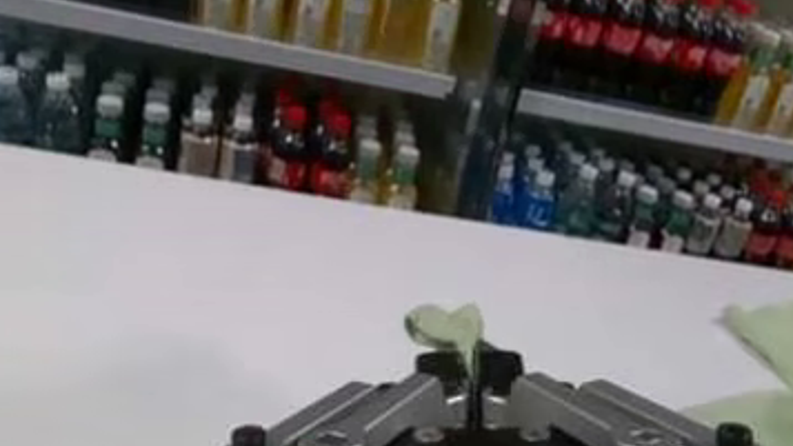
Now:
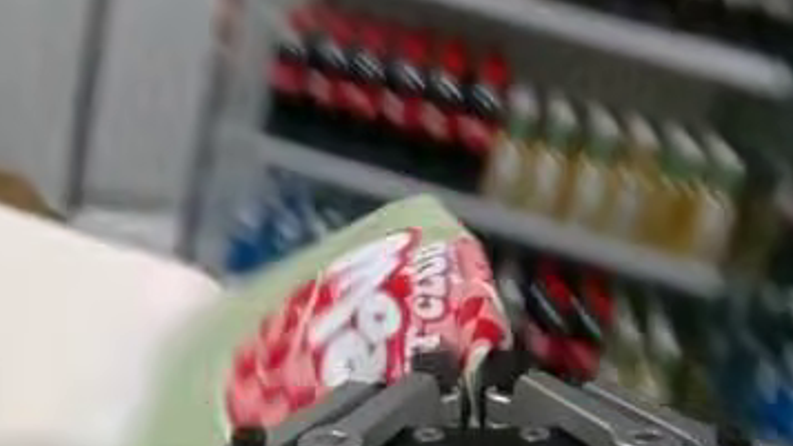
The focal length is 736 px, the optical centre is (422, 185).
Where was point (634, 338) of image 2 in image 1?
[375, 150]
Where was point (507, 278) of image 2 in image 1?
[240, 109]
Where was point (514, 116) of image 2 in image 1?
out of view
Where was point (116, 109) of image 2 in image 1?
out of view
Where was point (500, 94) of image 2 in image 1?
out of view
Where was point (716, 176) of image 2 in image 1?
out of view
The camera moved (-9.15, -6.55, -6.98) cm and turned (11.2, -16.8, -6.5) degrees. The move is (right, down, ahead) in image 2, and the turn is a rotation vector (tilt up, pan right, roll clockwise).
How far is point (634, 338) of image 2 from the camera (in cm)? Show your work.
Same point in image 1: (375, 150)
Lens distortion: small
Without the rotation = (375, 150) rotated by (-11.2, 16.8, 6.5) degrees = (591, 304)
Parallax in x = 591 - 634 = -43 px
Pixels from centre = 591 - 422 = 169 px
Depth = (focal length * move right - pixels from centre * move ahead) / parallax = (736 * (-9.15) - 169 * (-6.98)) / (-43) = (-6734.4 - (-1179.62)) / (-43) = -5554.78 / (-43) = 129.2 cm
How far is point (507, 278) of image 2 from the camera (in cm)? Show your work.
Same point in image 1: (240, 109)
Lens distortion: small
Without the rotation = (240, 109) rotated by (-11.2, 16.8, 6.5) degrees = (461, 247)
Parallax in x = 461 - 507 = -46 px
Pixels from centre = 461 - 422 = 39 px
Depth = (focal length * move right - pixels from centre * move ahead) / parallax = (736 * (-9.15) - 39 * (-6.98)) / (-46) = (-6734.4 - (-272.22)) / (-46) = -6462.18 / (-46) = 140.5 cm
